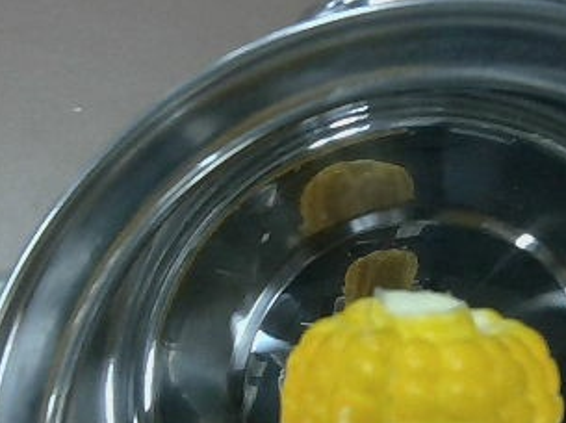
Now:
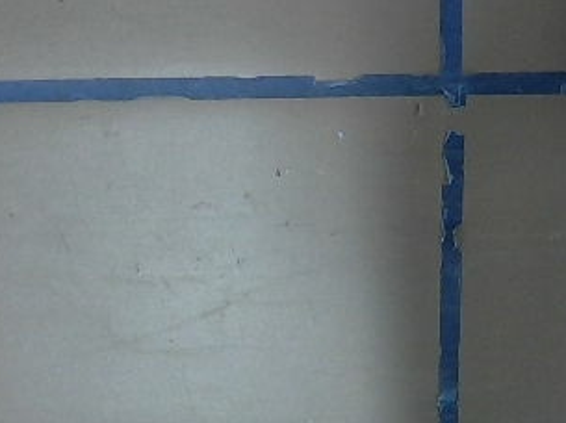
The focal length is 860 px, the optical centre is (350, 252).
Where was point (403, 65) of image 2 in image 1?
out of view
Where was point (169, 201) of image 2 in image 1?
out of view
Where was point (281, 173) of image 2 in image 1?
out of view
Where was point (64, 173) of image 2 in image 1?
out of view
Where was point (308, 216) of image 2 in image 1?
out of view
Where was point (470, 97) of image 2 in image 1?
out of view
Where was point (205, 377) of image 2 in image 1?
out of view
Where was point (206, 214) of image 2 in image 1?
out of view
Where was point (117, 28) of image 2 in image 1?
out of view
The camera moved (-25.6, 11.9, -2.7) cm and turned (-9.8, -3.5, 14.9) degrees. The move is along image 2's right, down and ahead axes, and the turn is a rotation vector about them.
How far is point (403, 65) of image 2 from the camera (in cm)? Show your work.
Same point in image 1: out of view, so can't triangulate
Depth by eye ≈ 38.6 cm
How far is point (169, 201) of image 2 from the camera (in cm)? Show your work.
Same point in image 1: out of view, so can't triangulate
Depth by eye ≈ 40.4 cm
